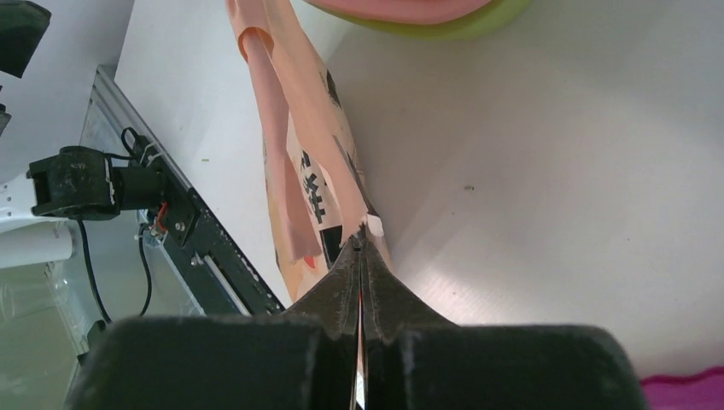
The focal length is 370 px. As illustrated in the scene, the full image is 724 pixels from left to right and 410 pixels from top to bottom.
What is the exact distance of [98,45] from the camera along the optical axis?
655mm

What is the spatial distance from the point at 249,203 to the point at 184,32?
10.78 inches

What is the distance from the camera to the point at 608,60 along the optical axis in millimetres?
239

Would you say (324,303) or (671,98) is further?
(671,98)

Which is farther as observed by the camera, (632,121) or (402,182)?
(402,182)

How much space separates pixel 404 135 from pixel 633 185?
17.3cm

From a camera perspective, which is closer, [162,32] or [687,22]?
[687,22]

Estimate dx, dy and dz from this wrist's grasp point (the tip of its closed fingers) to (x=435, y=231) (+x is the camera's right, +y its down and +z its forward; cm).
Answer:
(6.2, 0.6, 16.4)

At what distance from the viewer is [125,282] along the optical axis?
65.2 cm

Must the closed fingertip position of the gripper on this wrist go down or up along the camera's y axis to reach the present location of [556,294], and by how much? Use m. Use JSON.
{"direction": "down", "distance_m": 0.047}

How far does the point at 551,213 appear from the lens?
0.262 metres

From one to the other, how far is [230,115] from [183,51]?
145mm

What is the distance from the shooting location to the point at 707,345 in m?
0.218

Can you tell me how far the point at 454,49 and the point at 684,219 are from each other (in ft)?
0.641

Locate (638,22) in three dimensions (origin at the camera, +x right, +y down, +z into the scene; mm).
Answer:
(171, -115, 229)

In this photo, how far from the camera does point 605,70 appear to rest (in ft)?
0.786

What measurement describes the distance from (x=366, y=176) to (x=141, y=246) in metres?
0.456

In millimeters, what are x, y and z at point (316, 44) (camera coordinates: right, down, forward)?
(-50, -165, 378)

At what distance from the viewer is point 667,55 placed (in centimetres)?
22.2

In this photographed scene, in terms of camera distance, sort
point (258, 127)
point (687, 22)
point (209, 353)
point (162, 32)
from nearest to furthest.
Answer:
point (209, 353), point (687, 22), point (258, 127), point (162, 32)

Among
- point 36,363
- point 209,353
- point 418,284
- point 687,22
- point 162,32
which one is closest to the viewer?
point 209,353

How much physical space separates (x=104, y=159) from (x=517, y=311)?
511mm

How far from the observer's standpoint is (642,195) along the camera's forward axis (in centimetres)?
23.2

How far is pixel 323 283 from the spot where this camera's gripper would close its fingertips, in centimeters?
5.2

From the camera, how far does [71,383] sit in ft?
2.552

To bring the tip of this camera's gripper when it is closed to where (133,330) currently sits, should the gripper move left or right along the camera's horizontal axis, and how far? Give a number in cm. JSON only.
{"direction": "left", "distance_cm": 1.9}

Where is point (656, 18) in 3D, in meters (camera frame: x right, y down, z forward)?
(0.179, -0.115, 0.224)
